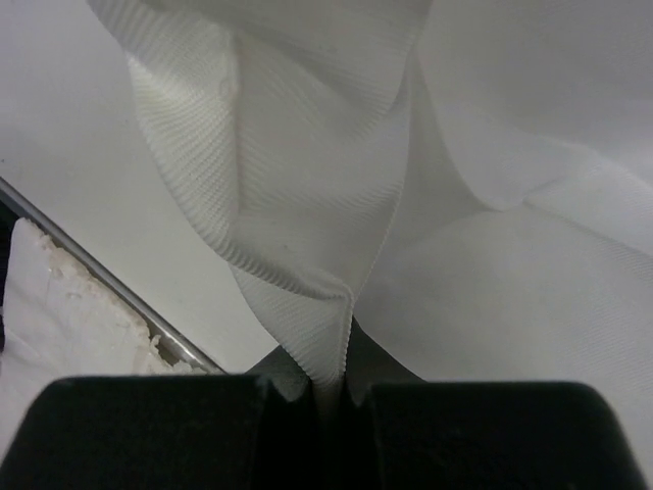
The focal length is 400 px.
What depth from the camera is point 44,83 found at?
247mm

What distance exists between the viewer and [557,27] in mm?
132

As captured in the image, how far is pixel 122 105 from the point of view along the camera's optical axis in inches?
8.80

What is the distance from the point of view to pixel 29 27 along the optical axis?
24.6cm

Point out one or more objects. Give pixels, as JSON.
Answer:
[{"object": "ribbed cloth", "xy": [306, 204]}]

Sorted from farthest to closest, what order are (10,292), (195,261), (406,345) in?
1. (10,292)
2. (195,261)
3. (406,345)

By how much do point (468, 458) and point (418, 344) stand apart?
135 millimetres

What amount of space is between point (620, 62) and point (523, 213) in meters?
0.058

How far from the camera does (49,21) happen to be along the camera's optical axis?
23.8cm

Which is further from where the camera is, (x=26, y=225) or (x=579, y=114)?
(x=26, y=225)

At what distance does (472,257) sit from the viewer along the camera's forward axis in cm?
14.5

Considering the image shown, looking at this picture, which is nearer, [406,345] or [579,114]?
[579,114]

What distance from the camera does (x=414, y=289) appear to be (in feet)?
0.518

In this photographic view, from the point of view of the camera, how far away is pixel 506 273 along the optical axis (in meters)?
0.141

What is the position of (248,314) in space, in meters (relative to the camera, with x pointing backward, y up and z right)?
(-0.208, -0.033, -0.045)

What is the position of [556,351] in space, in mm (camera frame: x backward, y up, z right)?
(-135, -34, 75)

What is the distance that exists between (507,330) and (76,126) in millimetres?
261
